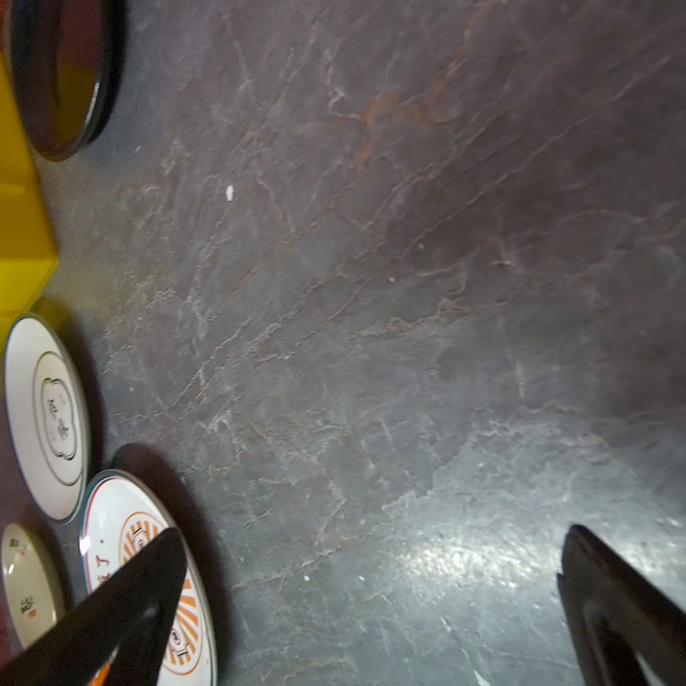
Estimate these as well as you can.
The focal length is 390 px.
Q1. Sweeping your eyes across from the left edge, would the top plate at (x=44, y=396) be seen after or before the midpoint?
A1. before

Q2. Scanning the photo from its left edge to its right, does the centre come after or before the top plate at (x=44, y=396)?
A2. after

